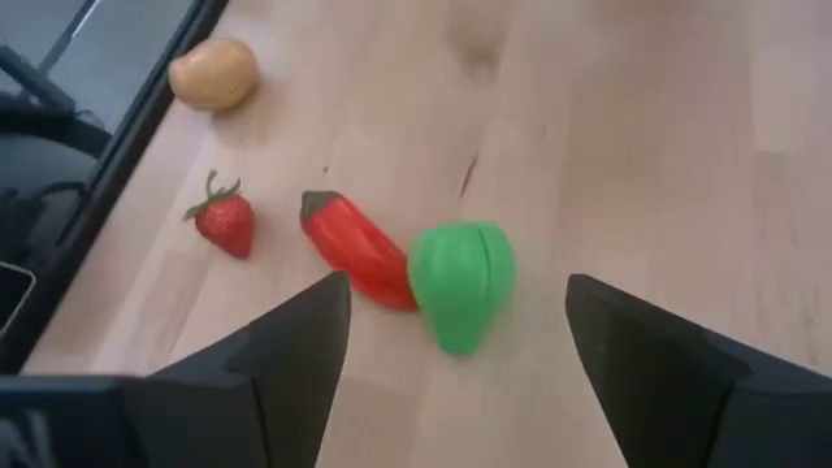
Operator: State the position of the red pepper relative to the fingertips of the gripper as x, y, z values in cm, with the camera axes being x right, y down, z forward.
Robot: -3.9, -1.0, 10.4
